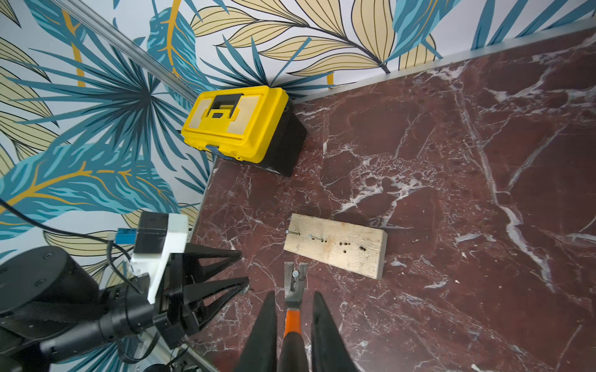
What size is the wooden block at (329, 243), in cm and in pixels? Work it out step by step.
Physical span ≈ 20.3 cm
Edge pixels: (286, 234), (384, 255)
Span in the image = √((384 - 286)² + (255 - 234)²) = 100 px
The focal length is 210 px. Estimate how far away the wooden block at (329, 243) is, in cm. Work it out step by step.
Depth = focal length × physical span / span in the image = 210 × 20.3 / 100 = 42.6 cm
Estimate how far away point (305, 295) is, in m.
0.445
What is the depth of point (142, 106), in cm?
68.5
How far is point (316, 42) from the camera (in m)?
0.516
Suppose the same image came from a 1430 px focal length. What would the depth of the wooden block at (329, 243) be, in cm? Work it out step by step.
Depth = focal length × physical span / span in the image = 1430 × 20.3 / 100 = 290.3 cm
